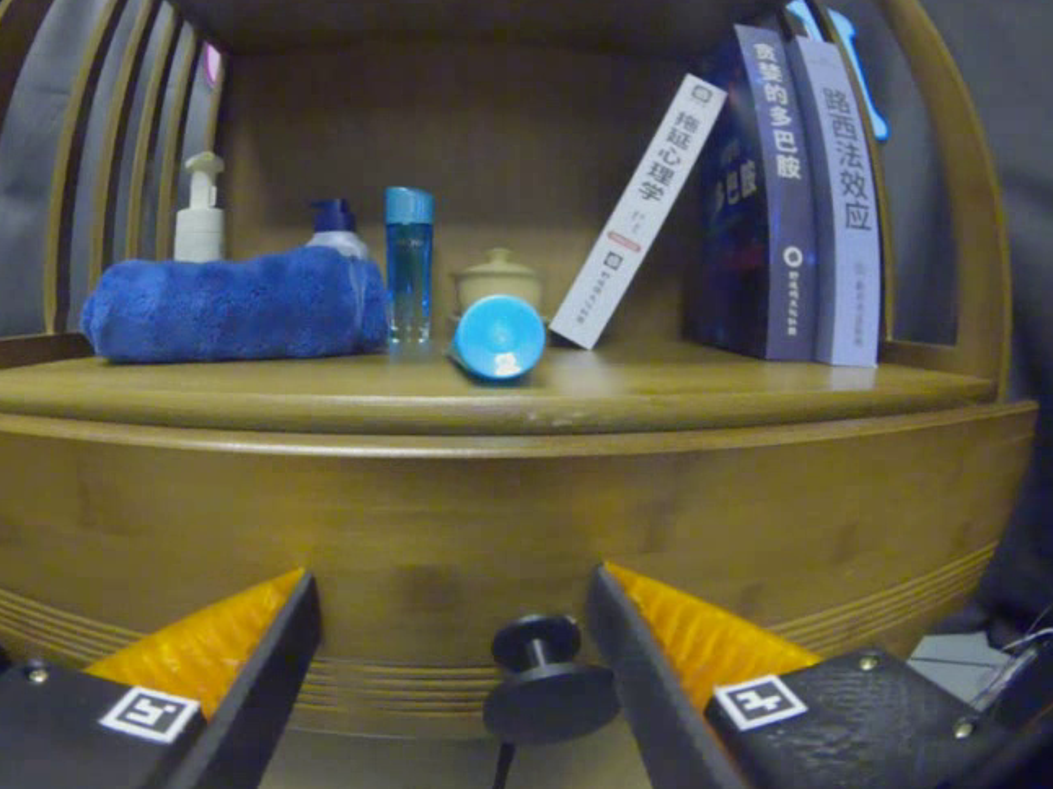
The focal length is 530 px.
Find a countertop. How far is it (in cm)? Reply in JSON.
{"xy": [313, 393], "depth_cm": 16.1}
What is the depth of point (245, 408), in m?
0.155
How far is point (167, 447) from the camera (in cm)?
14.3
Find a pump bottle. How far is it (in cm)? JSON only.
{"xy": [198, 211], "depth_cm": 38.8}
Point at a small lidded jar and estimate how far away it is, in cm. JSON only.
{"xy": [496, 279], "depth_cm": 39.3}
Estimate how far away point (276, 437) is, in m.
0.150
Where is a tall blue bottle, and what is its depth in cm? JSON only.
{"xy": [409, 266], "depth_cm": 42.0}
